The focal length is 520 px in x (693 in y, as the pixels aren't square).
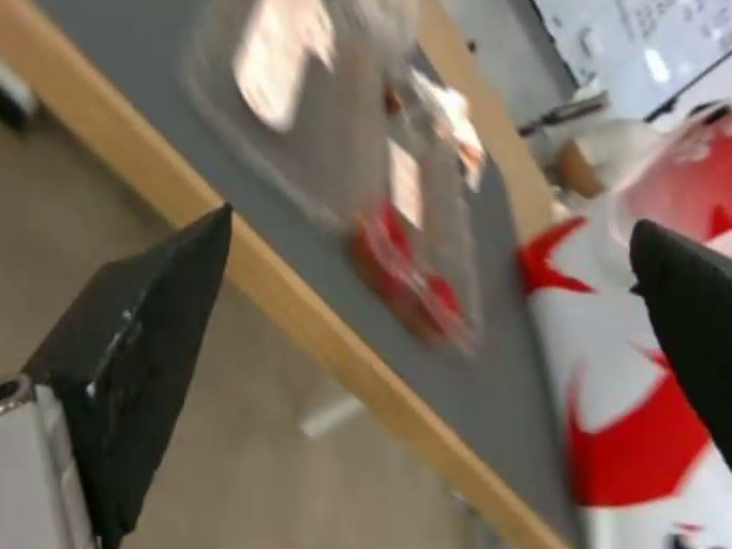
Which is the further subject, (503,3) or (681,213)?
(503,3)

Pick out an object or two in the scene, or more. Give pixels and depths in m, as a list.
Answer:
- clamshell [337, 129]: 0.343 m

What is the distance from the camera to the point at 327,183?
0.31m

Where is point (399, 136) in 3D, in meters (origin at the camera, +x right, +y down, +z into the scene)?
(0.027, -0.084, 0.417)

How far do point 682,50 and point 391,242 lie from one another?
366.3 cm

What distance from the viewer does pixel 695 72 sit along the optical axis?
321.4 centimetres

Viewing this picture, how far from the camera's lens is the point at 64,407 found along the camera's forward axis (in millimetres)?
76

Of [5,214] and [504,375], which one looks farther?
[5,214]

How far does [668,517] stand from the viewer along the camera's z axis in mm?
377

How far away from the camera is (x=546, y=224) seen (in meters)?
0.83

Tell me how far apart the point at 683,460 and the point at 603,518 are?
69 mm

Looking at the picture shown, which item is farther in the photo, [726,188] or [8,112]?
[8,112]

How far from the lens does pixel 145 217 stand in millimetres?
1218

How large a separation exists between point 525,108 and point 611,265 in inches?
138.85

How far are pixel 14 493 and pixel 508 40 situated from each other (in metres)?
3.75

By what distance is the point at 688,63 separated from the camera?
10.500ft

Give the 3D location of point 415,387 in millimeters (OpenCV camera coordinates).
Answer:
(29, 49, 307)

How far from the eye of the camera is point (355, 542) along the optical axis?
1.37 meters
